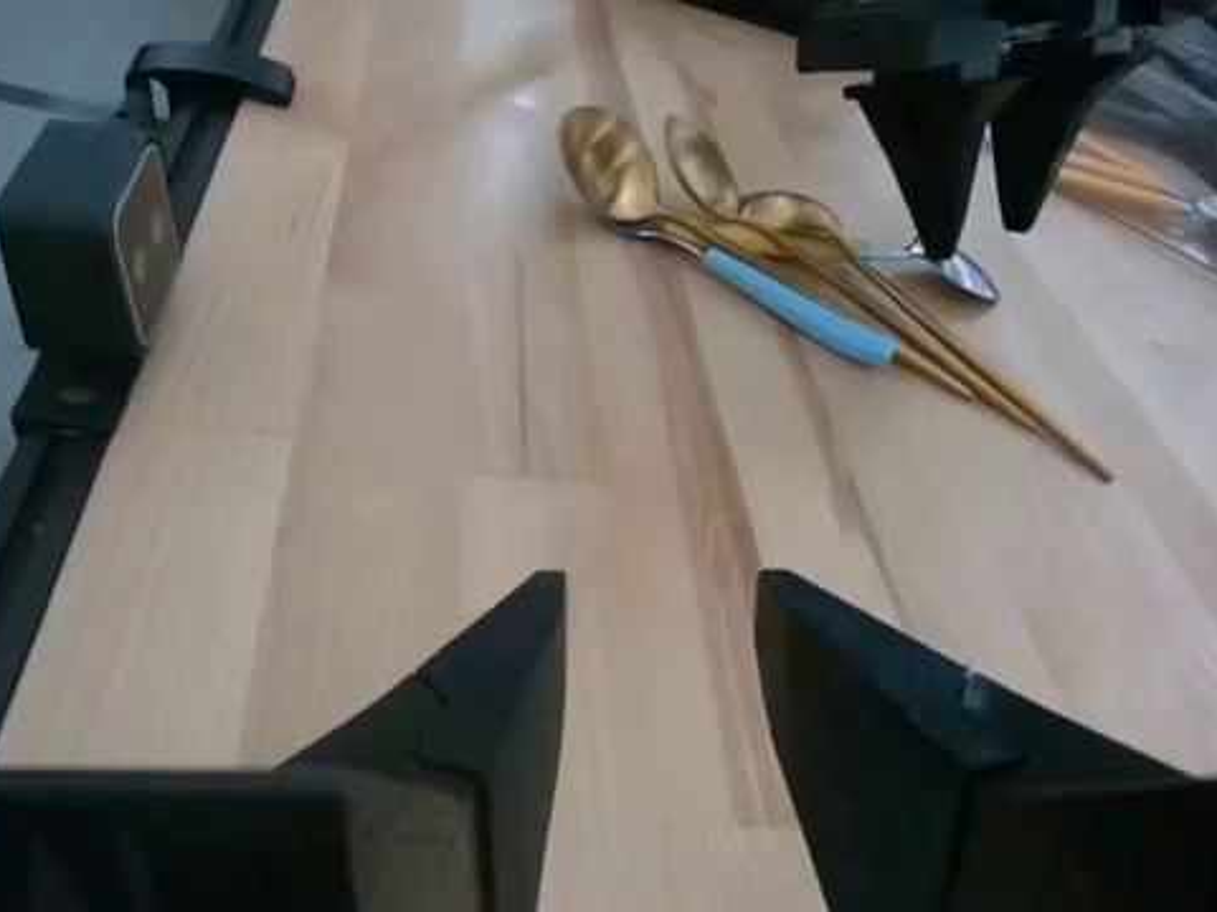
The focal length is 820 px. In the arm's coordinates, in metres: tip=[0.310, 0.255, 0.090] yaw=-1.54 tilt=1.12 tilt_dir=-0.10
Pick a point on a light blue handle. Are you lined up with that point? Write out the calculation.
Light blue handle: pixel (794, 287)
Spot straight below the gripper: (522, 829)
Offset right in the image: about 0.105 m
Offset up in the image: about 0.230 m
Image right, in the arm's axes = (cos(yaw), sin(yaw)) = (cos(-1.54), sin(-1.54)) = (0.031, -1.000)
Image up, in the arm's axes = (-sin(yaw), cos(yaw)) = (1.000, 0.031)
Move = offset right * image right + offset up * image up = 0.105 * (0.031, -1.000) + 0.230 * (1.000, 0.031) = (0.233, -0.098) m
Target = tip + move = (0.310, 0.255) + (0.233, -0.098) = (0.543, 0.157) m
Length of the move = sqrt(0.233^2 + (-0.098)^2) = 0.253 m
Lined up (within 0.02 m)? 0.253 >= 0.02, so no
